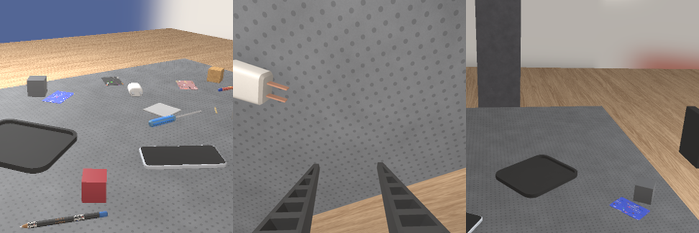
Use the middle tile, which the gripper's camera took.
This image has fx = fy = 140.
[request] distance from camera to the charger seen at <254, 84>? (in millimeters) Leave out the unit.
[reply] 116
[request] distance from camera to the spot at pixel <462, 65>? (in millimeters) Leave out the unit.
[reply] 131
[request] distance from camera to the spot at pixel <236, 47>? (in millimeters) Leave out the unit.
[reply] 123
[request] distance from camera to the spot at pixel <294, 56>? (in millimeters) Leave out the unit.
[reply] 127
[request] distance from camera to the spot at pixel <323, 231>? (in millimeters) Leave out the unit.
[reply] 1725
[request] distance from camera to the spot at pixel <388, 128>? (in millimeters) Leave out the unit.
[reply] 165
